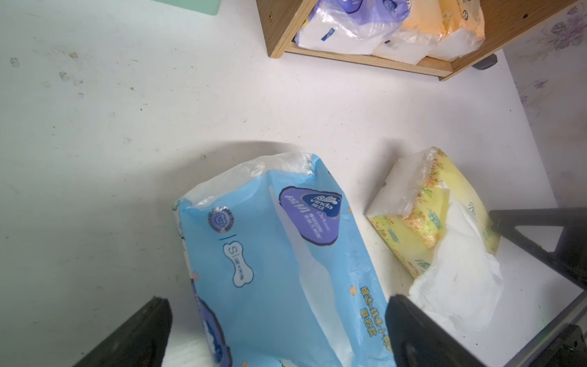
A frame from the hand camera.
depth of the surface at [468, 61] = 14 inches
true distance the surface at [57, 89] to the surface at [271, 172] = 5 inches
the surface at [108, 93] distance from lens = 6 inches
